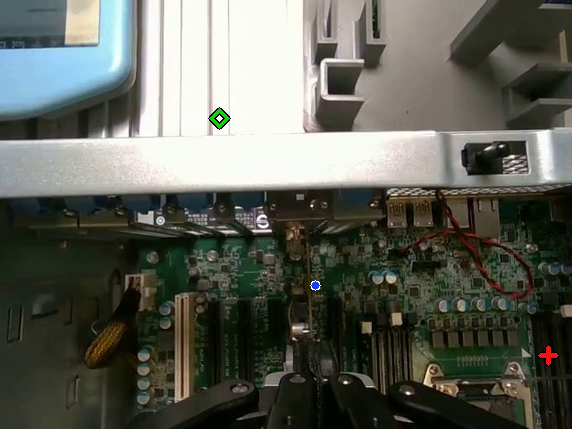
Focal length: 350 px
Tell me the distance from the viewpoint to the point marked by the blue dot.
9.7 in.
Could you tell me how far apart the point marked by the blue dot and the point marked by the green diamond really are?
5.8 in.
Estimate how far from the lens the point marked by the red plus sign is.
9.5 in.
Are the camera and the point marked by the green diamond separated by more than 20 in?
No.
